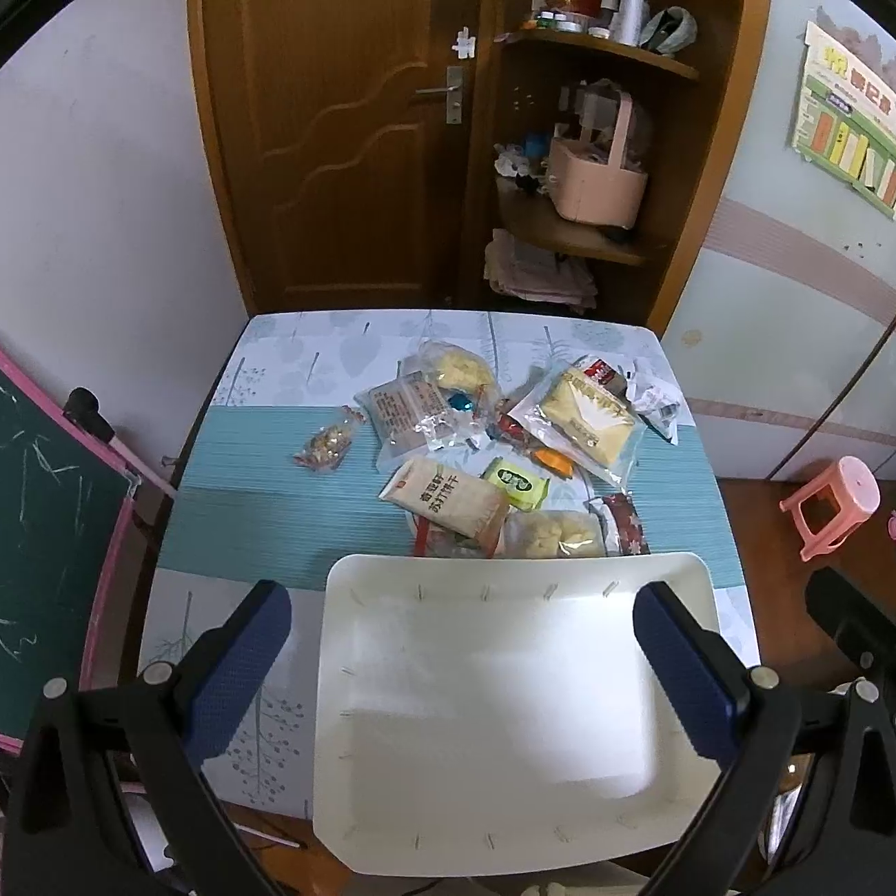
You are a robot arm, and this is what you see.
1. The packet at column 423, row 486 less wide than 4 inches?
yes
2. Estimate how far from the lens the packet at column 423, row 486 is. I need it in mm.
Its depth is about 426 millimeters.
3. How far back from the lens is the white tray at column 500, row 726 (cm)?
Somewhere near 31.7 centimeters.
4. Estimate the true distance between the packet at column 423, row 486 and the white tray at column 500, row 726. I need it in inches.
Approximately 9.5 inches.
